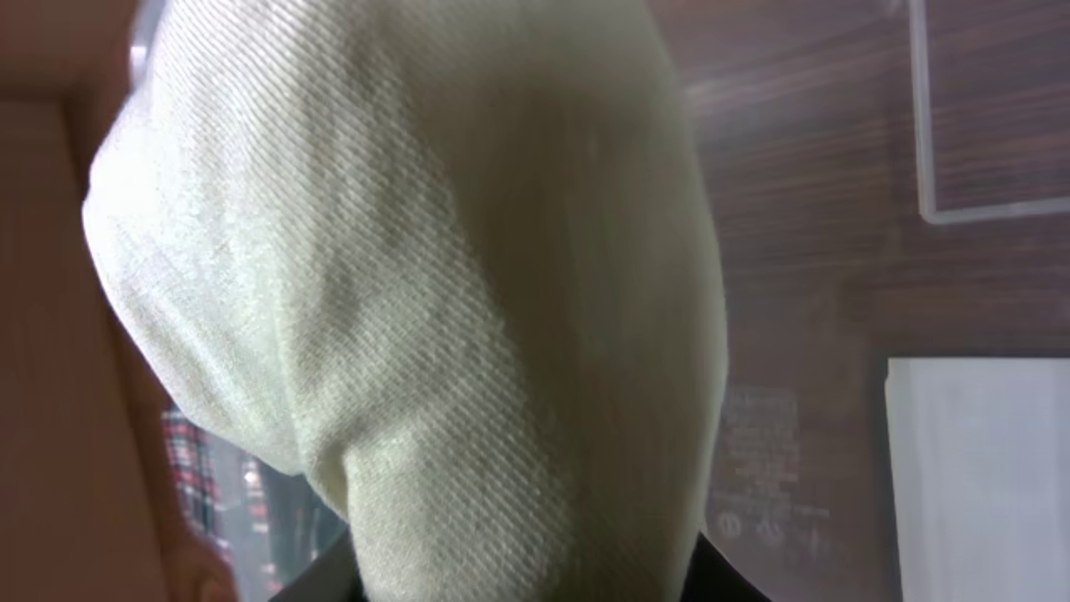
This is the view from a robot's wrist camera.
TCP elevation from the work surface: 0.131 m
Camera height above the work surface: 0.199 m
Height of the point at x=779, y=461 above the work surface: 0.000 m
